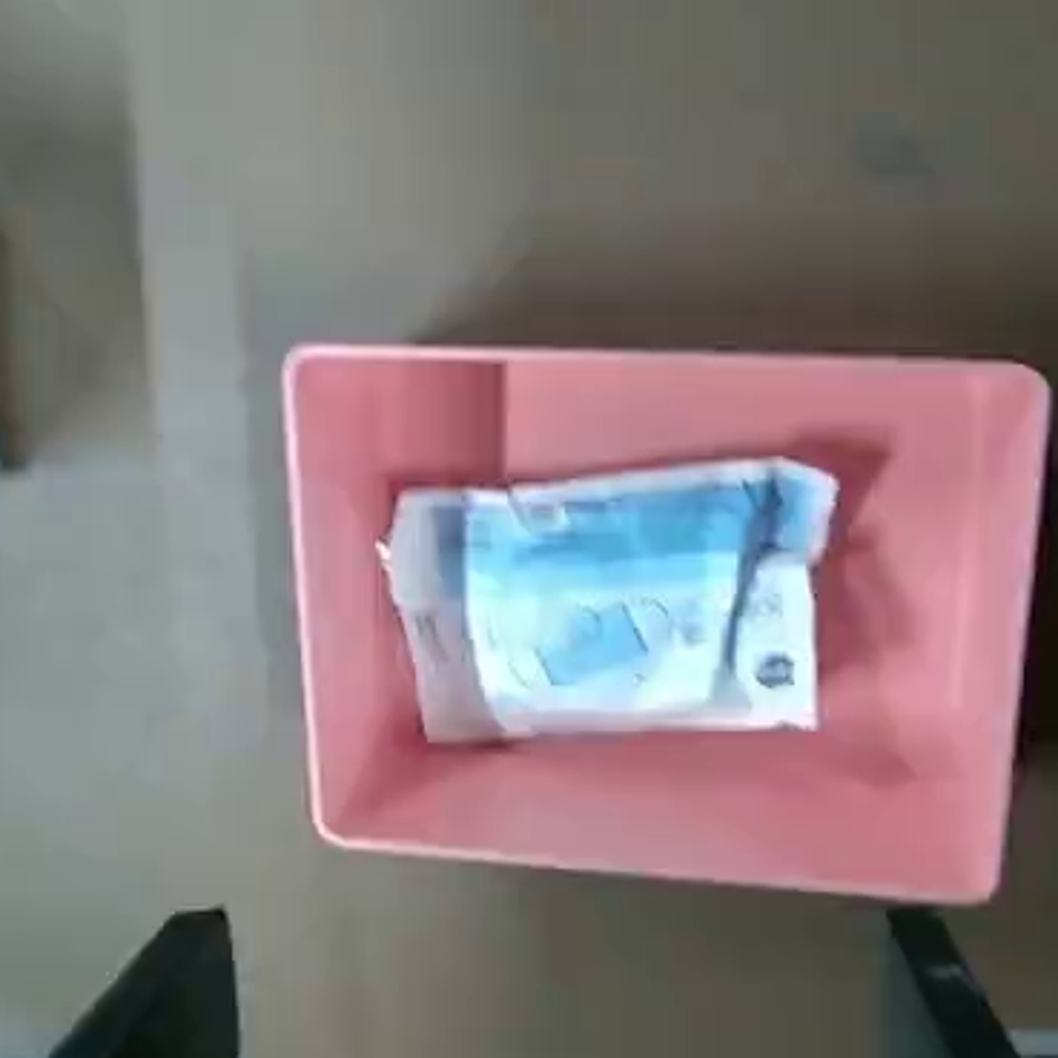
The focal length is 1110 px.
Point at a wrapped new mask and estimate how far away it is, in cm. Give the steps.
Pixel: (620, 606)
Opposite edges: (396, 609), (812, 592)
Size in the image = sqrt((812 - 396)^2 + (609 - 592)^2) = 416 px
Real size: about 22.1 cm
Distance from the camera = focal length * real size / size in the image = 1110 * 22.1 / 416 = 59.0 cm
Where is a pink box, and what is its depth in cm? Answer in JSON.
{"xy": [649, 830], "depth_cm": 54.5}
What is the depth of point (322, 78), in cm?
55.0
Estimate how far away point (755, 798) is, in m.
0.571
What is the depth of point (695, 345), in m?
0.554
